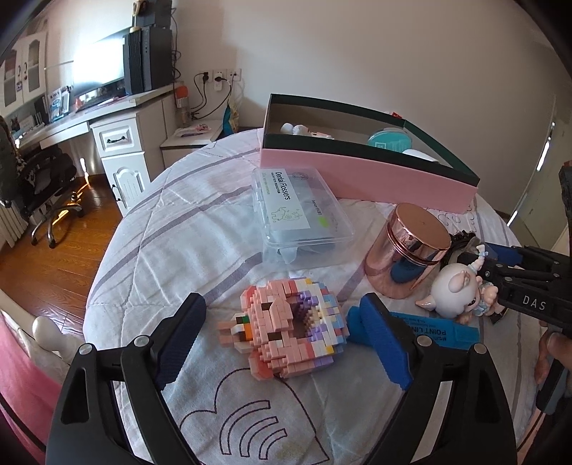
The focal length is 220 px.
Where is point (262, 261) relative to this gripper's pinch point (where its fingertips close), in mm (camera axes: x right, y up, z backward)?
(-12, 17, -14)

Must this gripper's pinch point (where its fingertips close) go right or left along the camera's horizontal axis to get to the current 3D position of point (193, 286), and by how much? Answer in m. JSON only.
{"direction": "left", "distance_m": 0.053}

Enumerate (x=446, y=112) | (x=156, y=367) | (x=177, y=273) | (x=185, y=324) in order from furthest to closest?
(x=446, y=112) > (x=177, y=273) > (x=185, y=324) > (x=156, y=367)

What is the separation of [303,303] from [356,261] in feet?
0.218

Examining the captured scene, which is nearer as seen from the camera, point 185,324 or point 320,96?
point 185,324

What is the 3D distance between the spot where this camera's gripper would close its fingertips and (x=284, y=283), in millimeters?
23

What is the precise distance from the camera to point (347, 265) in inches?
5.94

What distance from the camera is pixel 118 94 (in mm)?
802

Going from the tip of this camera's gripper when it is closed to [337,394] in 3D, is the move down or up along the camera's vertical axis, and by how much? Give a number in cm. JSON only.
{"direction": "down", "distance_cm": 4.5}

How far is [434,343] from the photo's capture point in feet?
0.207

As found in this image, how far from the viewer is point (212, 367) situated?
0.092 meters

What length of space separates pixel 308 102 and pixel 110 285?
15.50 inches

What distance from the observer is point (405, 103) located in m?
1.123

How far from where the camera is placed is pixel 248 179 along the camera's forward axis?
218 millimetres

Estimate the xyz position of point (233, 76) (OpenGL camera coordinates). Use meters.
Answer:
(-0.281, 0.935, -1.032)

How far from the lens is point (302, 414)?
0.079 metres

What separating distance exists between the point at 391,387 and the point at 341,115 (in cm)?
41.4

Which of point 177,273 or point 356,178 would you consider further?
point 356,178

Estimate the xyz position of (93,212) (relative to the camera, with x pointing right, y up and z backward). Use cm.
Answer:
(-138.2, 16.9, -117.5)

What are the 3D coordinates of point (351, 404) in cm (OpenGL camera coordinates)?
(3.6, -8.5, -8.3)

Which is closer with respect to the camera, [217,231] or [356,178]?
[217,231]

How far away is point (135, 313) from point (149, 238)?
0.207ft

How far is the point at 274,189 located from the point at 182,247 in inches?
3.07

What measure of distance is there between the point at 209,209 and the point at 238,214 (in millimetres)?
26

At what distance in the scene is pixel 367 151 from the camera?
0.595ft

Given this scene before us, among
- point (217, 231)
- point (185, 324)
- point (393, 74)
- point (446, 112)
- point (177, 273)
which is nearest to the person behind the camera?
point (185, 324)

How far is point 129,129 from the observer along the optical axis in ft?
2.345
